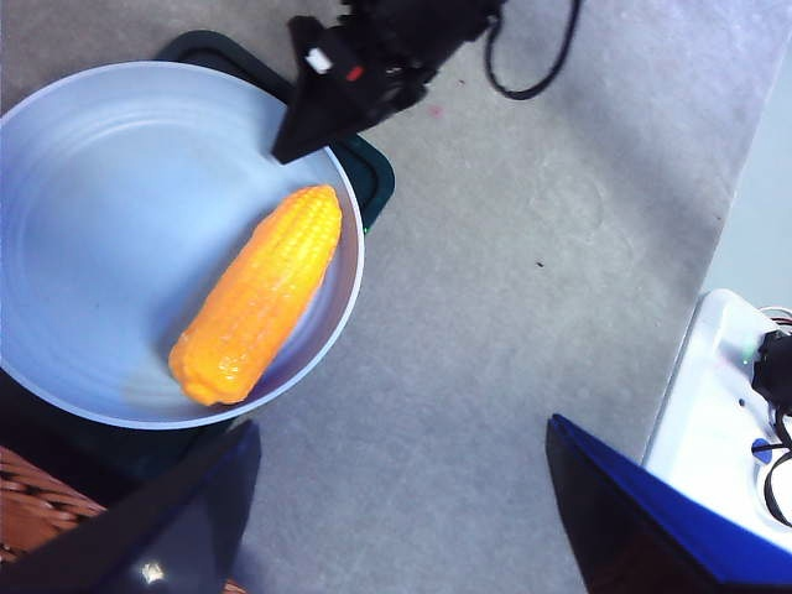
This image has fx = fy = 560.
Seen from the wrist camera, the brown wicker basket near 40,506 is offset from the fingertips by 149 mm left.
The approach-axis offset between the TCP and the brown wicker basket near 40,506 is 79 mm.
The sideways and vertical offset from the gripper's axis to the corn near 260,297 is 76 mm left and 31 mm down.
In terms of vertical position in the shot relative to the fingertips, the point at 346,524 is further down.
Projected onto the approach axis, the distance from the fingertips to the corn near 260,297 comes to 167 mm.
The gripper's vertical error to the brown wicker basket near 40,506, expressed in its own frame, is 88 mm down.
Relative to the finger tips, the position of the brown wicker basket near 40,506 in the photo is lower.
